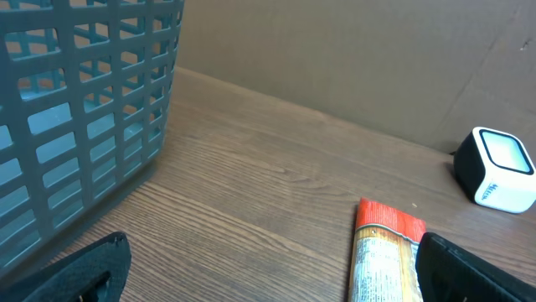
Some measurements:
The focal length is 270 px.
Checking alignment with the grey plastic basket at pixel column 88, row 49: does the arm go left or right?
left
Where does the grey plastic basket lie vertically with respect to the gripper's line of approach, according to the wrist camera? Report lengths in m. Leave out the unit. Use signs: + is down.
-0.055
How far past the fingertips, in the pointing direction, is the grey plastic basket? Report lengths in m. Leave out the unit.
0.110
